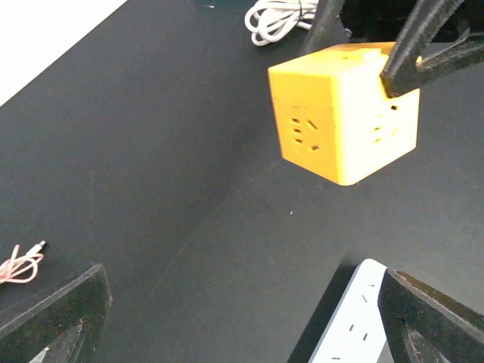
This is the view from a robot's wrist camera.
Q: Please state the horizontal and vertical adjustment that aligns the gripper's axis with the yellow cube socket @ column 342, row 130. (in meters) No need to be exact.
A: It's 0.05m right and 0.03m up.
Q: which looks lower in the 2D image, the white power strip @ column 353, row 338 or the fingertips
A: In the 2D image, the white power strip @ column 353, row 338 appears lower than the fingertips.
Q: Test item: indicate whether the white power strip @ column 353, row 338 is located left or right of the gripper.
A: It's right for the white power strip @ column 353, row 338.
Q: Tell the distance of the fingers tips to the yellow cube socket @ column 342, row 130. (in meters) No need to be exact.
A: Close to 0.09m.
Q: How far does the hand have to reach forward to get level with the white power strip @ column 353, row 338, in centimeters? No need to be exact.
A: Around 10cm forward.
